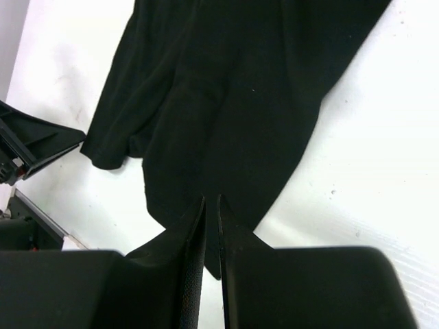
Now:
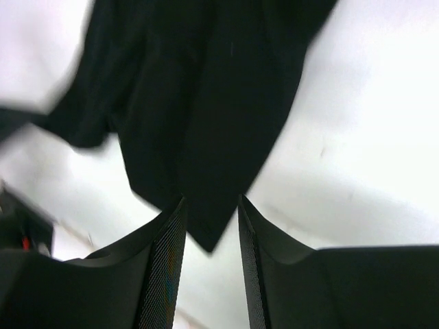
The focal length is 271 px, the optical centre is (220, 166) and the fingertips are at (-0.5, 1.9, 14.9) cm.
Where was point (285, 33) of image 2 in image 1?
[303, 81]
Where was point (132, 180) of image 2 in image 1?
[150, 203]
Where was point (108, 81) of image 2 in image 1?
[133, 107]
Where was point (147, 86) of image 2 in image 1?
[172, 116]
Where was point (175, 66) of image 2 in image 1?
[200, 100]
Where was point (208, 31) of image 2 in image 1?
[233, 72]
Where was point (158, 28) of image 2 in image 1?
[187, 64]
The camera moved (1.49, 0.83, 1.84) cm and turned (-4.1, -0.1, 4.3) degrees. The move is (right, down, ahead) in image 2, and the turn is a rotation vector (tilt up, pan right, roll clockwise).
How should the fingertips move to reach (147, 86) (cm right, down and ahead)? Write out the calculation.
Same point in image 1: (172, 116)
Lens distortion: small
Without the rotation = (172, 116) rotated by (4.1, 0.1, -4.3) degrees = (167, 99)
Disparity in x = 167 - 147 = 20 px
Pixels from centre = 167 - 220 = -53 px
Depth = (focal length * move right - pixels from centre * move ahead) / disparity = (271 * 1.49 - (-53) * 1.84) / 20 = (403.79 - (-97.52)) / 20 = 501.31 / 20 = 25.1 cm
Right of the camera: about -6.8 cm
Down from the camera: about -7.6 cm
Offset = (right, down, depth) - fingertips = (-6.8, -7.6, 25.1) - (-0.5, 1.9, 14.9) = (-6.3, -9.5, 10.2) cm
Is that point where the fingertips would close? no
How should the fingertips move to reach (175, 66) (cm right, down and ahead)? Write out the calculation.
Same point in image 1: (200, 100)
Lens distortion: small
Without the rotation = (200, 100) rotated by (4.1, 0.1, -4.3) degrees = (194, 81)
Disparity in x = 194 - 175 = 19 px
Pixels from centre = 194 - 220 = -26 px
Depth = (focal length * move right - pixels from centre * move ahead) / disparity = (271 * 1.49 - (-26) * 1.84) / 19 = (403.79 - (-47.84)) / 19 = 451.63 / 19 = 23.8 cm
Right of the camera = (x - centre x) * depth / focal length = (175 - 220) * 23.8 / 271 = -4.0 cm
Down from the camera = (y - centre y) * depth / focal length = (66 - 166) * 23.8 / 271 = -8.8 cm
Offset = (right, down, depth) - fingertips = (-4.0, -8.8, 23.8) - (-0.5, 1.9, 14.9) = (-3.5, -10.7, 8.9) cm
Is that point where the fingertips would close? no
